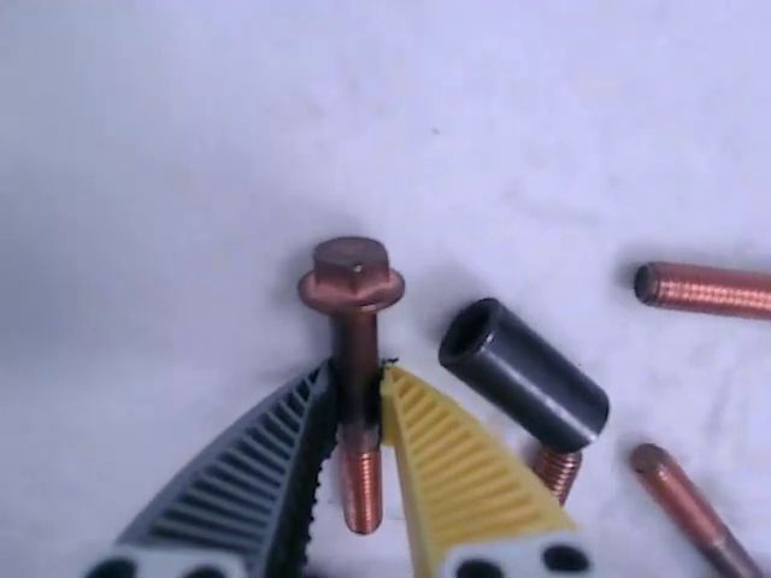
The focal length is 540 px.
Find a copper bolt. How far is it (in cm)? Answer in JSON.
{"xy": [349, 278], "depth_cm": 10.3}
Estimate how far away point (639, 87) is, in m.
0.110
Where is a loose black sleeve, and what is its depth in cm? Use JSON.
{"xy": [524, 377], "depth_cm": 11.2}
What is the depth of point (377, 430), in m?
0.122
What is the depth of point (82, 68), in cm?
10.5
